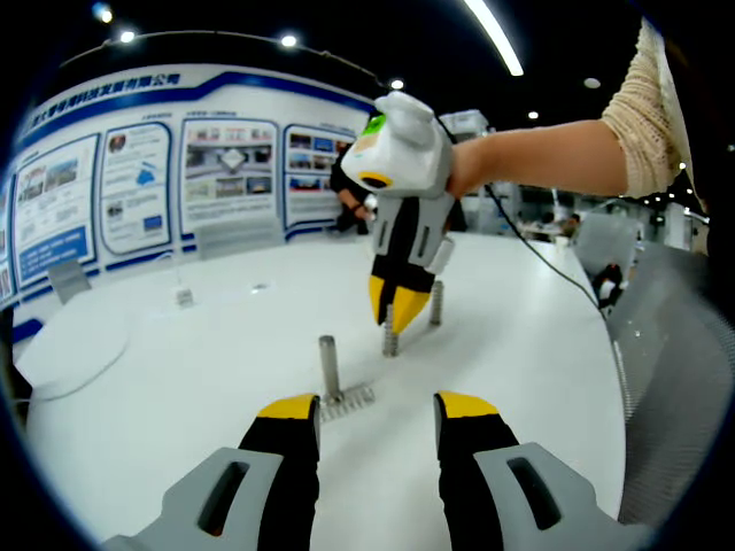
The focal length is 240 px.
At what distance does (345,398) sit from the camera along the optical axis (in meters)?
0.18

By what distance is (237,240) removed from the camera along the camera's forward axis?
95.1 cm

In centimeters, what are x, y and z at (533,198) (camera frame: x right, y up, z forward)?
(276.4, 143.1, 333.0)

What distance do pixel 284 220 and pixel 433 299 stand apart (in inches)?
85.31

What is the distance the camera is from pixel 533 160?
17.1cm

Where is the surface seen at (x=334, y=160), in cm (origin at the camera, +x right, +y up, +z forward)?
(-40.5, 132.2, 240.0)

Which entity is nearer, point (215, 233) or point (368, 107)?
point (215, 233)

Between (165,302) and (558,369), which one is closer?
(558,369)

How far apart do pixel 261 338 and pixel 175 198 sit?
77.26 inches

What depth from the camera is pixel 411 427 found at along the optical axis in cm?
15.0

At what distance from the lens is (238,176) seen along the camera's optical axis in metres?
1.74

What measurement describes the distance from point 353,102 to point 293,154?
3.592ft

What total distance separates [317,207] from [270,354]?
92.62 inches

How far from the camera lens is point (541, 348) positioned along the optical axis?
0.23 metres

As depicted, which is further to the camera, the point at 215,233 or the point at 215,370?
the point at 215,233

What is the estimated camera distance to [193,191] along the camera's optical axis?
1494mm

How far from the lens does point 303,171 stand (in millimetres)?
2189

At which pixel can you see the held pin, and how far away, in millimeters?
[391,341], 238 millimeters
